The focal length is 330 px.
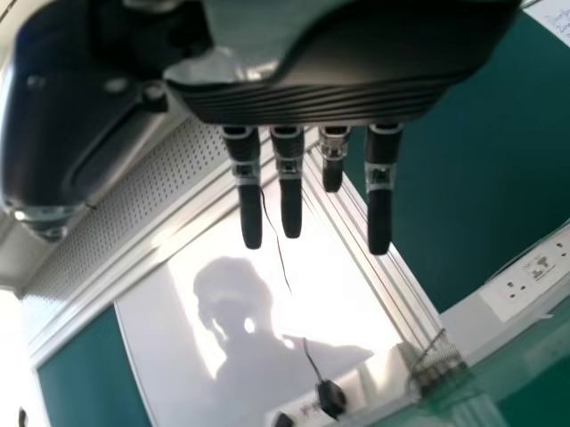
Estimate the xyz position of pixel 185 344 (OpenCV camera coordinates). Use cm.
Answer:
(-29.0, 32.1, 75.9)

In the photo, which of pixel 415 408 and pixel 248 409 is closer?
pixel 415 408

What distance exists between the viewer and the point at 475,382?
1.543 feet

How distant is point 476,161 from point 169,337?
82.4cm

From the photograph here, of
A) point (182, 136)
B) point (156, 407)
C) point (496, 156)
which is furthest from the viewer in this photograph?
point (182, 136)

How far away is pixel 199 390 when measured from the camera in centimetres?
71.6

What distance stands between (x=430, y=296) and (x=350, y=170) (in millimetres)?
319

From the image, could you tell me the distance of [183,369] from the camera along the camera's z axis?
29.26 inches

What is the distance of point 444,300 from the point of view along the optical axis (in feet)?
1.950

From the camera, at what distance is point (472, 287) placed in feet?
1.898

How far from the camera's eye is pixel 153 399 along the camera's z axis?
0.751m

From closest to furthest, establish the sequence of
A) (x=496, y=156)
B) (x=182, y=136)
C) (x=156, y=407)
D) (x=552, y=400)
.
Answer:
(x=552, y=400), (x=496, y=156), (x=156, y=407), (x=182, y=136)

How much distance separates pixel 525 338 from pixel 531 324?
2.4 cm

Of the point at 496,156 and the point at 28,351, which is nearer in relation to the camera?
the point at 496,156

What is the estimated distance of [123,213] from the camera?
3.006 ft

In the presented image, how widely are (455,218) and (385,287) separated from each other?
19.6 centimetres

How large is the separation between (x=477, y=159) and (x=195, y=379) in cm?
80.7

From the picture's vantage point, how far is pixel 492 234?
588 mm

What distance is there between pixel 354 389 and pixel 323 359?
0.111 meters

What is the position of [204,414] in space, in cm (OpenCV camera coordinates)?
(-23.6, 47.6, 69.6)

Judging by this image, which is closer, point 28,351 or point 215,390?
point 215,390

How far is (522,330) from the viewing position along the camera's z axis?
1.427ft

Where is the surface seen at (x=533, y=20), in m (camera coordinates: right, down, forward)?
(0.586, -0.496, 0.646)
